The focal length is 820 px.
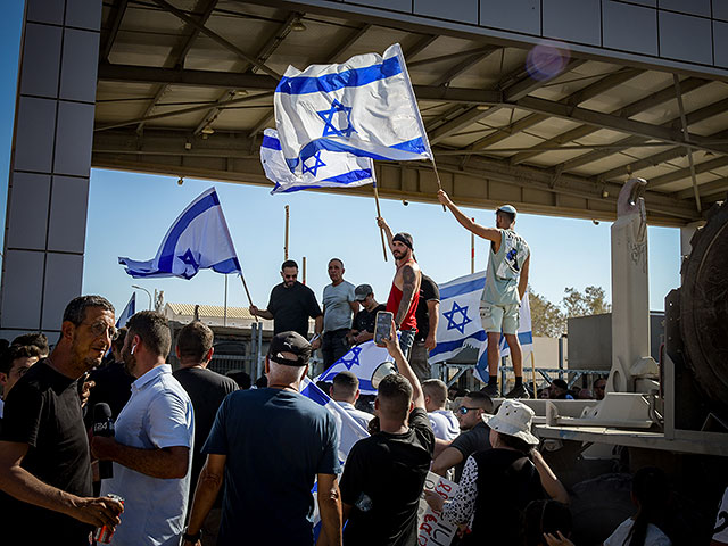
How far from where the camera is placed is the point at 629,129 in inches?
674

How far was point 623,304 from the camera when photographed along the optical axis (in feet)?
24.2

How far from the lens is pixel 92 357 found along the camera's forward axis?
391 centimetres

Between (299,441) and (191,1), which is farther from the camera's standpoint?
(191,1)

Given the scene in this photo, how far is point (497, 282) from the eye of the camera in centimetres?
932

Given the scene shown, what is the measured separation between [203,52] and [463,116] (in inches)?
237

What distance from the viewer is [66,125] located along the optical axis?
8.62 meters

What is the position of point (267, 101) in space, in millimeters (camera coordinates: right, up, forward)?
(-1914, 3409, 16344)

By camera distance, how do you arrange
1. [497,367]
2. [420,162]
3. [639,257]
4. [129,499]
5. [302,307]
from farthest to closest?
[420,162]
[302,307]
[497,367]
[639,257]
[129,499]

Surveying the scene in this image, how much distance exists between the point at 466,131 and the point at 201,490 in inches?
610

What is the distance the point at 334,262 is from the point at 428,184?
932 centimetres

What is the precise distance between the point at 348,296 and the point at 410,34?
4.77m

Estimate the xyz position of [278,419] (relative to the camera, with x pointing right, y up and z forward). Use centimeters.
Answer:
(-47, -81, 454)

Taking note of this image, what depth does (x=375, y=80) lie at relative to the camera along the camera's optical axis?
963 centimetres

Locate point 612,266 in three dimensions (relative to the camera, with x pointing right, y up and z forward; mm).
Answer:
(2303, 58, 7605)

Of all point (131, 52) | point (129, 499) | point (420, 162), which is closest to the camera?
point (129, 499)

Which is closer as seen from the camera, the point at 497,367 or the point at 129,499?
the point at 129,499

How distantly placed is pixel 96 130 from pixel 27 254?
9703 millimetres

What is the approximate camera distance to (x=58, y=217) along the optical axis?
8453 millimetres

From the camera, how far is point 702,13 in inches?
503

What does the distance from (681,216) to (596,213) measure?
2.52 metres

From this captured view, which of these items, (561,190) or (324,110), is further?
(561,190)

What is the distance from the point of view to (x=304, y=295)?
451 inches
